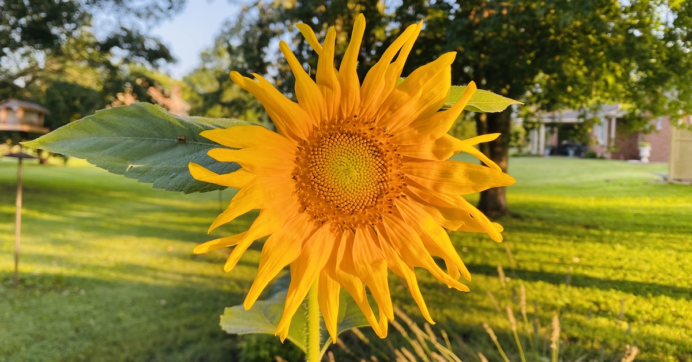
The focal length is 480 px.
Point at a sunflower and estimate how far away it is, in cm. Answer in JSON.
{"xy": [353, 181], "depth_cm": 28.0}
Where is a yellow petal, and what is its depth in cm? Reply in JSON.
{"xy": [305, 274], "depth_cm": 25.8}
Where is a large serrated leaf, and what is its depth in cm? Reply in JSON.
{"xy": [143, 144], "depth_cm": 29.6}
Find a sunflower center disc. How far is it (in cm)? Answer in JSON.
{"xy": [348, 173], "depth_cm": 27.8}
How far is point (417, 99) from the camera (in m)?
0.259
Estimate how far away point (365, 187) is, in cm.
28.3
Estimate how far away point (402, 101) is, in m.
0.264
